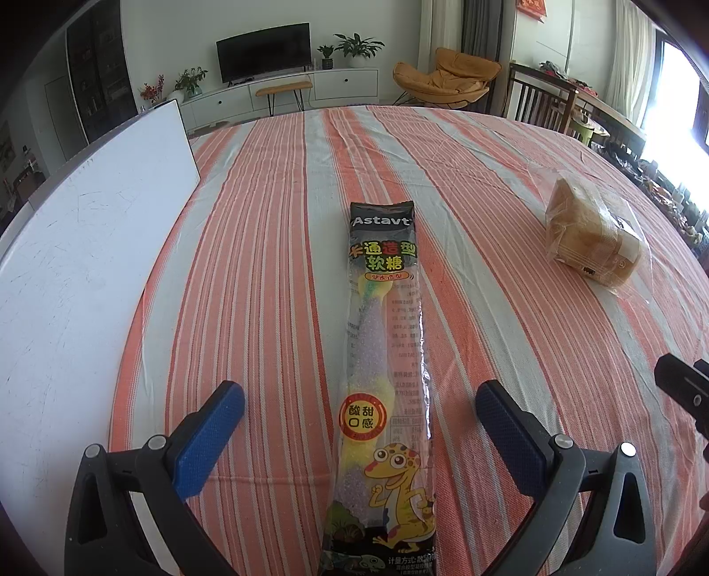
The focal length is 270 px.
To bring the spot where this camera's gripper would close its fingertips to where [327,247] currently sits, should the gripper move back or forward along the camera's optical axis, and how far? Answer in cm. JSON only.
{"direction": "forward", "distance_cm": 3.3}

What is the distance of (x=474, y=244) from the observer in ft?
0.55

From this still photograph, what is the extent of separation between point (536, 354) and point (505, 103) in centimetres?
251.4

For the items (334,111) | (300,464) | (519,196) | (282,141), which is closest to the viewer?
(300,464)

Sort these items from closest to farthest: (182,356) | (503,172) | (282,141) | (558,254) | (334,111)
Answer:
(182,356), (558,254), (503,172), (282,141), (334,111)

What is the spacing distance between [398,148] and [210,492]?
0.32 meters

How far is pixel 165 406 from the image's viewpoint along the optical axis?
0.10 metres

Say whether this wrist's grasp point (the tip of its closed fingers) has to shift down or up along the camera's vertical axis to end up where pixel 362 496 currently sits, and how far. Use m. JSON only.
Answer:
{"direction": "down", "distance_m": 0.029}

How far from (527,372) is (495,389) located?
3.7 cm

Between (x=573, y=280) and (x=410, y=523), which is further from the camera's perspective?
(x=573, y=280)

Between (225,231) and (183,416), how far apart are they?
13.2 centimetres

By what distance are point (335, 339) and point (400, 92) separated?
281.5cm

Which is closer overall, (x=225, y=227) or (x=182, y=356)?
(x=182, y=356)

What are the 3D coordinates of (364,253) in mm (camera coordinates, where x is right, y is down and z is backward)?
(3, -26, -141)

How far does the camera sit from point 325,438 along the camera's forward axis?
3.95 inches

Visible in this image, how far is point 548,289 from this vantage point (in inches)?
5.69

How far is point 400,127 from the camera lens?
1.017 feet

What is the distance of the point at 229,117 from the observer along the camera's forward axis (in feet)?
6.16

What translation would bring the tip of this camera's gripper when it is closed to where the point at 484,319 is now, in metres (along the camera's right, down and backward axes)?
(0.067, -0.027, -0.002)

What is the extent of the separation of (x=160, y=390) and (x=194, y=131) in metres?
2.82

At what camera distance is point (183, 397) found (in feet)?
0.35

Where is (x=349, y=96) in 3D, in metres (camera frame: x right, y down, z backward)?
(-0.080, -1.917, -1.988)

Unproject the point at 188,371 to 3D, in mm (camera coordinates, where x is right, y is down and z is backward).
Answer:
(-85, 34, -115)

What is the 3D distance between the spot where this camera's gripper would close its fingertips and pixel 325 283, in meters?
0.05

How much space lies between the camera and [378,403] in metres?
0.10

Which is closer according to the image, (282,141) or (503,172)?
(503,172)

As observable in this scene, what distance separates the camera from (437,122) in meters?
0.33
